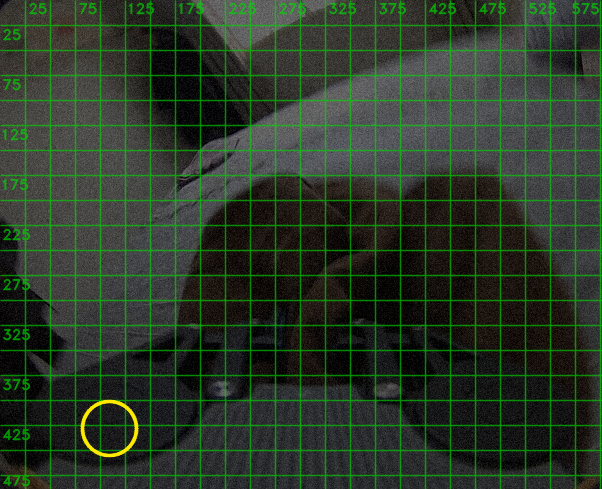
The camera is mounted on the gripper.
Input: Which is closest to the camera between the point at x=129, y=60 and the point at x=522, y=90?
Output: The point at x=522, y=90
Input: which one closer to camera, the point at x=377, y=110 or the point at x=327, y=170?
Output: The point at x=327, y=170
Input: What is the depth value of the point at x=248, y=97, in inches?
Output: 79.3 inches
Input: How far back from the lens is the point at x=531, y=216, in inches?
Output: 8.8 inches
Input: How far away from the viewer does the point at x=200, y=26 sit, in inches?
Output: 63.0 inches
